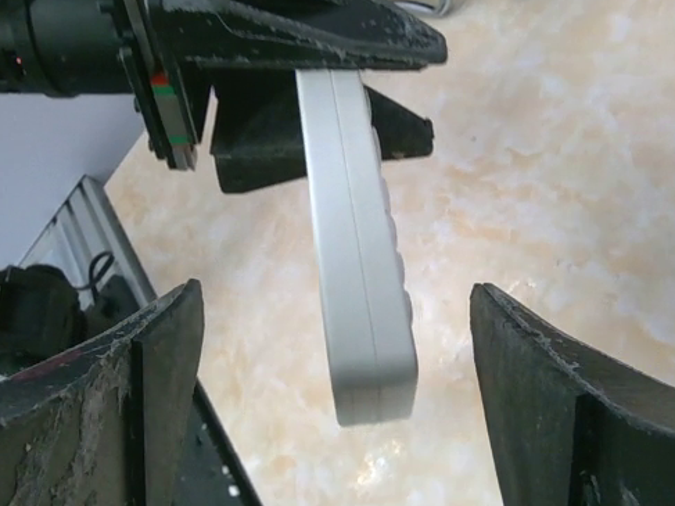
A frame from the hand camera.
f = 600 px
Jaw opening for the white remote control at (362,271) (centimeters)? 1.9 cm
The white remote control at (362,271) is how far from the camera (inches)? 5.7 in
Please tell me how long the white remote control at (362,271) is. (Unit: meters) 0.099 m
